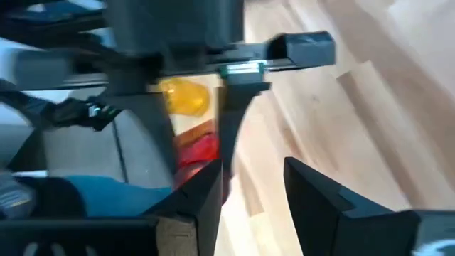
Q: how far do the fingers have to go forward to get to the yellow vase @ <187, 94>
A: 29.6 centimeters.
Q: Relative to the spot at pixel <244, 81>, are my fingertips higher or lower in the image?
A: Lower.
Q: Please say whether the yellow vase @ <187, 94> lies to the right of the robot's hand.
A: No.
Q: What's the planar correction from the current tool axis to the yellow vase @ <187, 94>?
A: Left by 8.8 centimeters, down by 3.0 centimeters.
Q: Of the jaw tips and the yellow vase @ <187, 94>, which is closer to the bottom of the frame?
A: The jaw tips.
